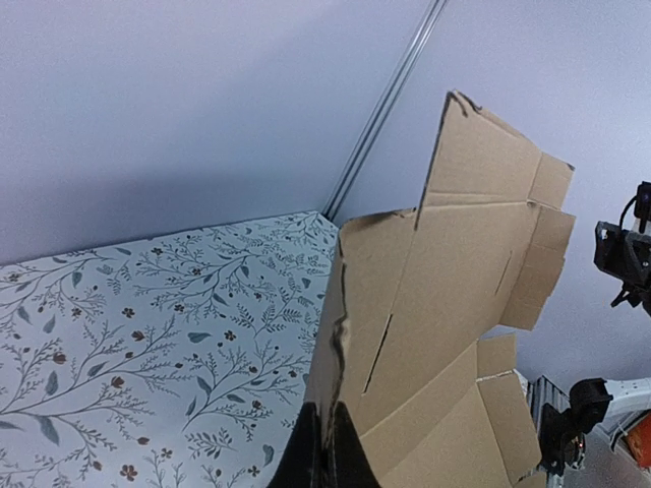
Pixel (52, 63) has a depth from the camera of 26.5 centimetres.
Pixel (567, 103) has a depth from the camera of 60.8 centimetres.
Pixel (77, 420) has a depth from the camera of 25.4 centimetres.
